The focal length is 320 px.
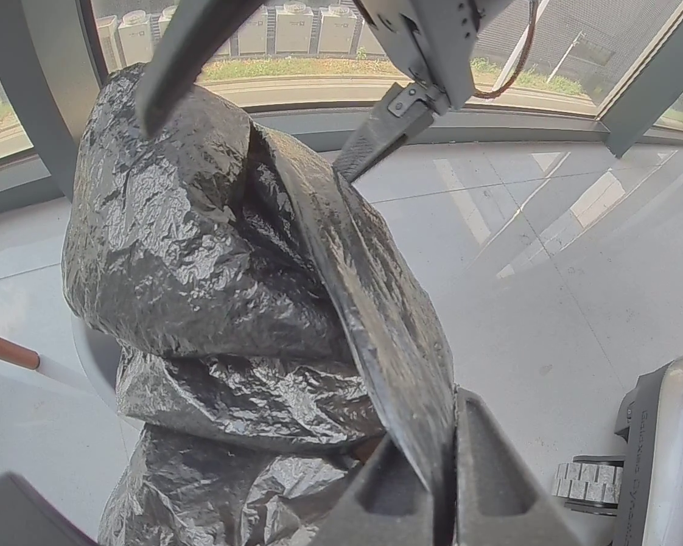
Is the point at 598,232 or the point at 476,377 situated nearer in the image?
the point at 476,377

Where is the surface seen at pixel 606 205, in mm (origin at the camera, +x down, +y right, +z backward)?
(-178, 733, -666)

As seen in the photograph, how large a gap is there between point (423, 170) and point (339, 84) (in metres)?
0.247

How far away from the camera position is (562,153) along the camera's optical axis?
29.22 inches

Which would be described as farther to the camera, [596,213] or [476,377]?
[596,213]

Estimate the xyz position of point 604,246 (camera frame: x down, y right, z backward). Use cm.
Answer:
(-4.9, 63.4, -59.6)

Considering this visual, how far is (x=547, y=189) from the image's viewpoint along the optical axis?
658 mm

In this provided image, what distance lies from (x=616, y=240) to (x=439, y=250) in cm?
53.1

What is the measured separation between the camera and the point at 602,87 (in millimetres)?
682

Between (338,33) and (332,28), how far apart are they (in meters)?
0.016

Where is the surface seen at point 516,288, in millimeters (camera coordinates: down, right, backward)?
(36, 320, -527)

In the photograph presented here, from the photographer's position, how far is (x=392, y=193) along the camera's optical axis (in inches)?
23.28

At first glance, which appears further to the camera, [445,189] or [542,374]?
[445,189]

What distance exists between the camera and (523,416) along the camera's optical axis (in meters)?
0.428

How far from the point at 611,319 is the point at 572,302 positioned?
11.5 centimetres

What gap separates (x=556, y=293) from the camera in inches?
20.81

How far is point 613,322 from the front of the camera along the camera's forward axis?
1.670 ft

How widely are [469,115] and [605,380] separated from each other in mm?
679

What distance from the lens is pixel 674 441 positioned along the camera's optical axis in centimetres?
20.2

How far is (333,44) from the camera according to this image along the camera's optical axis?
483mm

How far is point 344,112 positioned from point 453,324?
1.498 feet
